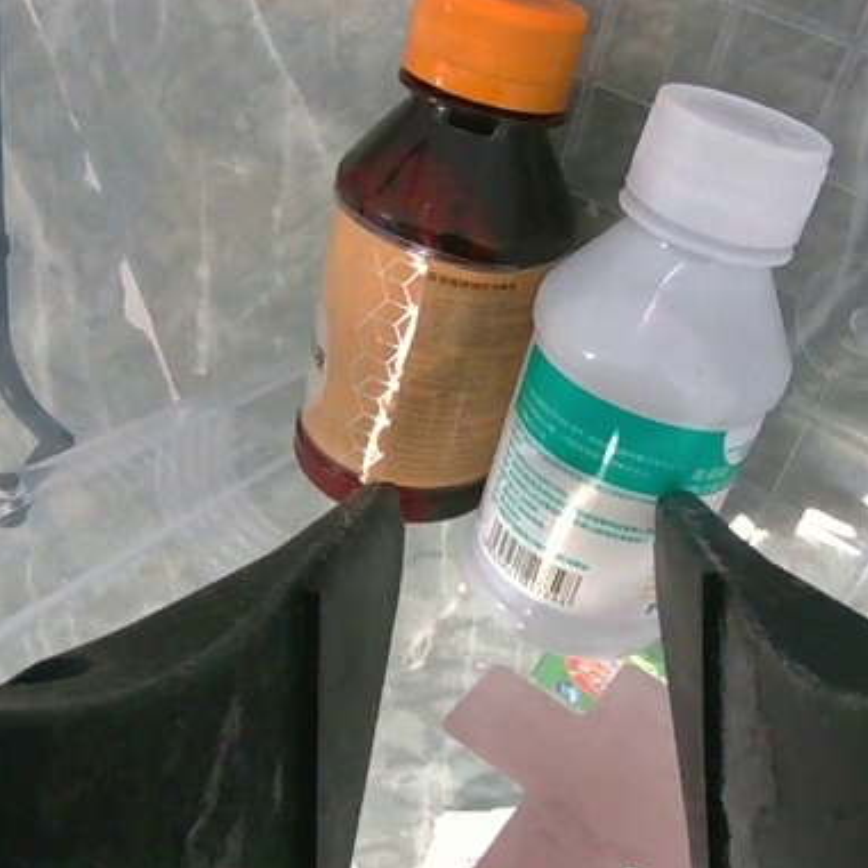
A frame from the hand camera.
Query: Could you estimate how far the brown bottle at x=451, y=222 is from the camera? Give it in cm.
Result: 14.9cm
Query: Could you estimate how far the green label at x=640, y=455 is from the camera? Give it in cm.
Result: 14.5cm
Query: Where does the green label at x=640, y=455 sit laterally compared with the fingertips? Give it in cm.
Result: 1.6cm to the right
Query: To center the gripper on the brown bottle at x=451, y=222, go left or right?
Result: left
